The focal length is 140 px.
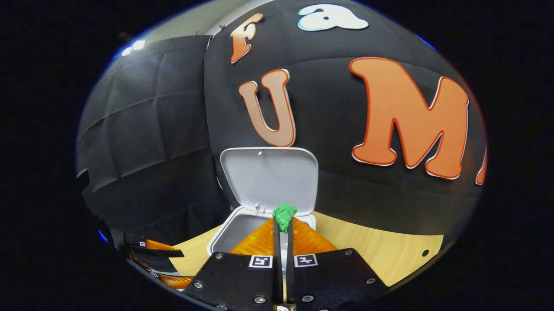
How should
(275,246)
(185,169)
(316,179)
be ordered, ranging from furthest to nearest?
1. (185,169)
2. (316,179)
3. (275,246)

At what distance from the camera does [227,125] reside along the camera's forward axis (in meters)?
0.69

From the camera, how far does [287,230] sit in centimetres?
11.5

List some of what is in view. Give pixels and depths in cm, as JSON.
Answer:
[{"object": "open bin", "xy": [225, 238], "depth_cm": 26.5}, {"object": "green crumpled paper", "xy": [285, 216], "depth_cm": 13.2}]

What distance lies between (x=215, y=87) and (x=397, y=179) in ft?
3.04

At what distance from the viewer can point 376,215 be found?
40.4cm

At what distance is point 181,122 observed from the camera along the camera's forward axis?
64.7 cm

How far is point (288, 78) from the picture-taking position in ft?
1.19

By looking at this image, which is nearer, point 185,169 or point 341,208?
point 341,208

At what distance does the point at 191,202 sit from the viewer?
742 millimetres

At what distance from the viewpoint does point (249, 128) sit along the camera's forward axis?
2.000 feet

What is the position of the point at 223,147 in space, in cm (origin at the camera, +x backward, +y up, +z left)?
(-78.1, 7.4, 31.7)

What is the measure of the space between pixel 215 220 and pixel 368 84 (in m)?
1.20

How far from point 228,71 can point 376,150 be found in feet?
2.37

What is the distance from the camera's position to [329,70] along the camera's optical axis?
0.943 feet

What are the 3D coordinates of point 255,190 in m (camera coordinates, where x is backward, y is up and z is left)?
(-0.306, -0.079, 0.050)

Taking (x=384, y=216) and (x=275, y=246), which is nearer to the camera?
(x=275, y=246)

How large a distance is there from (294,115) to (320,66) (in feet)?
0.65
